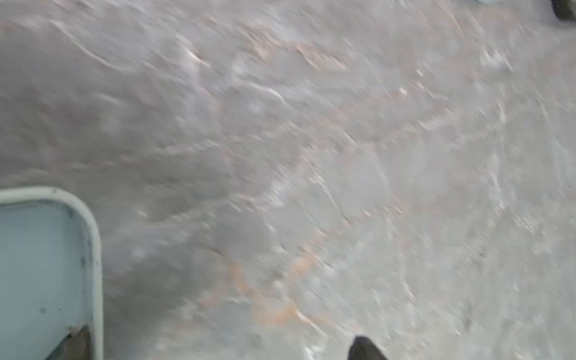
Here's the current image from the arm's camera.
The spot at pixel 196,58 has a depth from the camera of 0.117 meters.
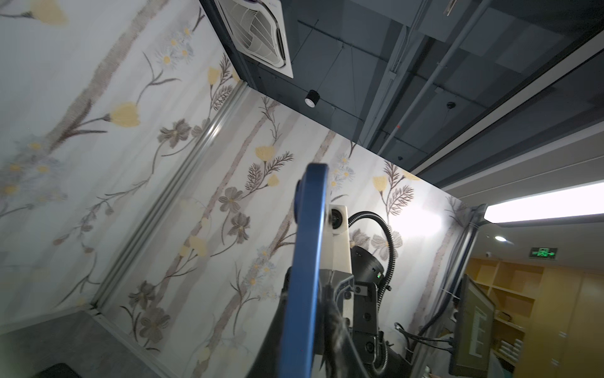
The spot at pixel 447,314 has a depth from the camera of 0.664 meters.
